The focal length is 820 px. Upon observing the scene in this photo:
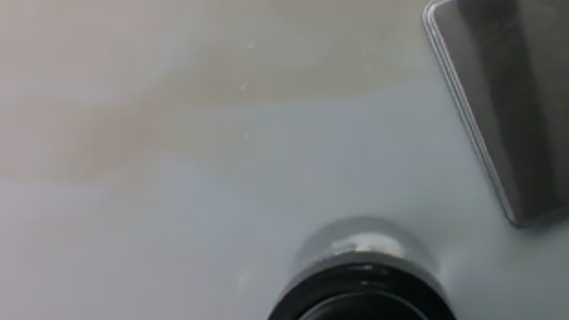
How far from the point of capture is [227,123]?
1.187 ft

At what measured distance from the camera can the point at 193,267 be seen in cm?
36.7

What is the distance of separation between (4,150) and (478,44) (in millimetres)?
207

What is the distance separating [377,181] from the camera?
0.358 metres

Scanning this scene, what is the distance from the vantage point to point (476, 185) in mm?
355

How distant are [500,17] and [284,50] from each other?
9.3 centimetres

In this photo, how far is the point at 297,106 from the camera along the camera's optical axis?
0.359 metres

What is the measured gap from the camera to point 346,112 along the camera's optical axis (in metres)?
0.357

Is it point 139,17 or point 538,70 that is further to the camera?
point 139,17

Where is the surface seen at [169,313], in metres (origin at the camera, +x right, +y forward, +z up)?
(-0.049, 0.369, -0.066)

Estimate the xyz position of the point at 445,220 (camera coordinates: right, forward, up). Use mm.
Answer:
(70, 357, -27)

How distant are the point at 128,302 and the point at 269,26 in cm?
13.4

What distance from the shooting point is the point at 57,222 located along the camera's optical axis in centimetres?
37.1

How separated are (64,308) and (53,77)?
99 mm

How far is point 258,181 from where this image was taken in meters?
0.362

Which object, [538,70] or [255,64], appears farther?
[255,64]

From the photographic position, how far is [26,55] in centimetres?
36.7

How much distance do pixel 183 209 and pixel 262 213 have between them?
0.111 ft

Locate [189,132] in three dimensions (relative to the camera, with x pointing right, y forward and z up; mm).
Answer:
(-41, 364, 12)

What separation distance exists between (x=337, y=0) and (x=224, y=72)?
5.8 cm
